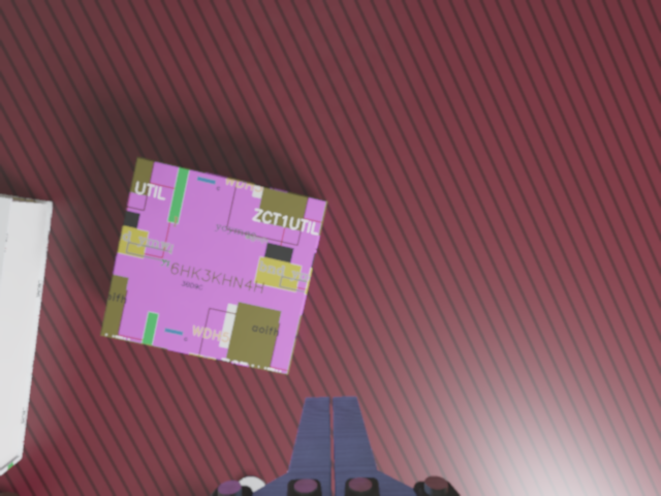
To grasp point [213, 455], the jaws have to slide left.
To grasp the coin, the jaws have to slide left.
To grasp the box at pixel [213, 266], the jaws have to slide left.
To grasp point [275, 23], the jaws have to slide left.
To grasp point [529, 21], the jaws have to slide right.
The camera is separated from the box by 22.4 centimetres.
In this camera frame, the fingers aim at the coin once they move down.
